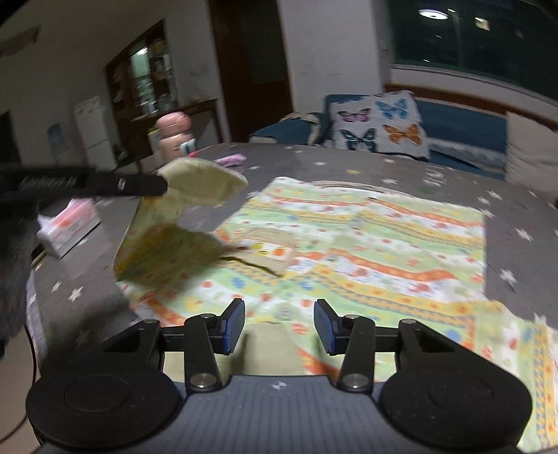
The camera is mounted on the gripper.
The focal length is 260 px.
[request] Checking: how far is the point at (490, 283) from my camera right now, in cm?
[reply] The camera is 19.8 centimetres from the point at (490, 283).
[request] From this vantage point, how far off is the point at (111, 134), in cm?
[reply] 369.8 centimetres or so.
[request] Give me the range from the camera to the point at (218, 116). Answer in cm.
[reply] I'd estimate 264.6 centimetres.
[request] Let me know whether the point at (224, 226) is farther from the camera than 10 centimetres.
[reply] yes
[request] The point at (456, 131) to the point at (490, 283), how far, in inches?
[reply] Roughly 65.4 inches in a straight line.
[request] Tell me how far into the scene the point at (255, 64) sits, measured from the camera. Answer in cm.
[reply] I'd estimate 224.3 centimetres.
